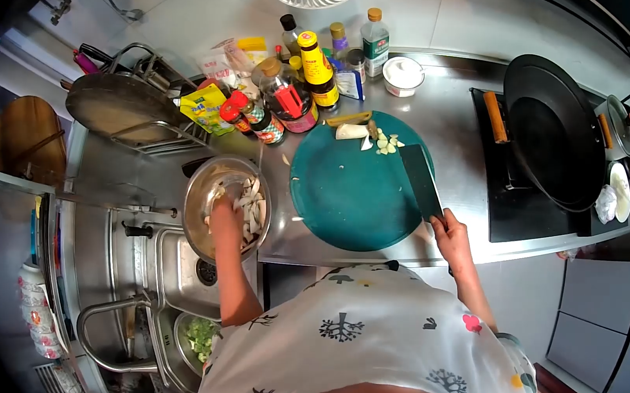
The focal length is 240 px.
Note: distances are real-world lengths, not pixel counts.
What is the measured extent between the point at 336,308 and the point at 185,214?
0.519 metres

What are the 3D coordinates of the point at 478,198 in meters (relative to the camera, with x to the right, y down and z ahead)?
(0.418, 0.007, 0.515)

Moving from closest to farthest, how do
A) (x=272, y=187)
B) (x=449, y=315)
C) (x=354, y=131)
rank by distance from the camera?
(x=449, y=315), (x=354, y=131), (x=272, y=187)

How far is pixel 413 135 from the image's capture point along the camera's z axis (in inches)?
22.22

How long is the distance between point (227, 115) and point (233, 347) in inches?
20.04

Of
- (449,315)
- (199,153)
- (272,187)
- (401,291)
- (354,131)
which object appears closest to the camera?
(449,315)

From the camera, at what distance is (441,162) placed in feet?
1.776

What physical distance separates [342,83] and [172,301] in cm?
97.2

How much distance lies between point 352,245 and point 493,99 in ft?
1.494

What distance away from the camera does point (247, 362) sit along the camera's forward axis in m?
0.211

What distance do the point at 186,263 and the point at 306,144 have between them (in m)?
0.646

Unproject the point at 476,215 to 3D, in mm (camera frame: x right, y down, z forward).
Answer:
(408, 52, 508)

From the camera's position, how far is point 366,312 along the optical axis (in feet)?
0.886

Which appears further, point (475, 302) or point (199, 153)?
point (199, 153)

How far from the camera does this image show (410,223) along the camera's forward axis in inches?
21.17

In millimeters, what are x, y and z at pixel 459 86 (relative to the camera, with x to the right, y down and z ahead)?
(421, -327, 562)

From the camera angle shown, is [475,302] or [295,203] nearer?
[475,302]

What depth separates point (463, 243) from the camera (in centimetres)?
38.6

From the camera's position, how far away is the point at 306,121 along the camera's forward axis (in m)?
0.578

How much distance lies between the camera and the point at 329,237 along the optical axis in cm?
58.3

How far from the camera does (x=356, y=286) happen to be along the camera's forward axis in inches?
12.83

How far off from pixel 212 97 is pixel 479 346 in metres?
0.723

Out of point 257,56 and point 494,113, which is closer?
point 494,113
